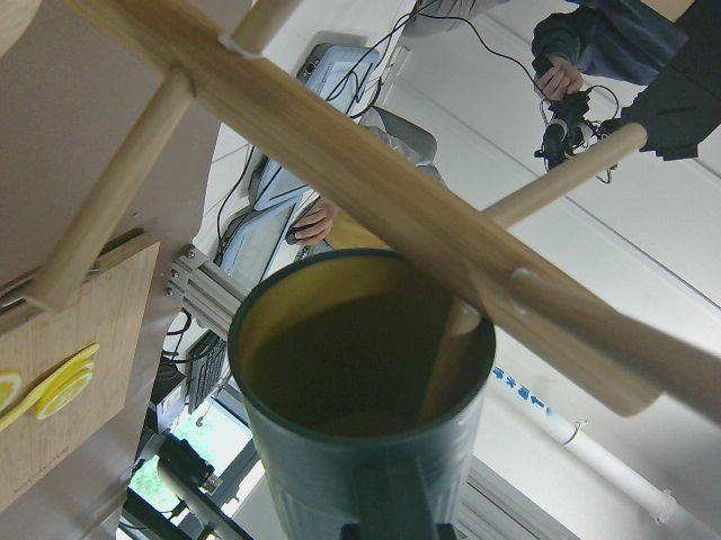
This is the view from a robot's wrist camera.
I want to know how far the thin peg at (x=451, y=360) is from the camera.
About 161 millimetres from the camera.
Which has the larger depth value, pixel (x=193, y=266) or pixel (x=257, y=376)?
It would be pixel (x=193, y=266).
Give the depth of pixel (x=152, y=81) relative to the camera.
I'd say 349 millimetres.
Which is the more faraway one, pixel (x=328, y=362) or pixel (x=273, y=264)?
Pixel (x=273, y=264), it's more distant.
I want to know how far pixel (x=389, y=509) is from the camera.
It's about 118 millimetres away.
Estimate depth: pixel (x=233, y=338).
Somewhere near 159 millimetres.
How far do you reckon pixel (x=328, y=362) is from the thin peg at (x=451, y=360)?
Close to 64 millimetres.
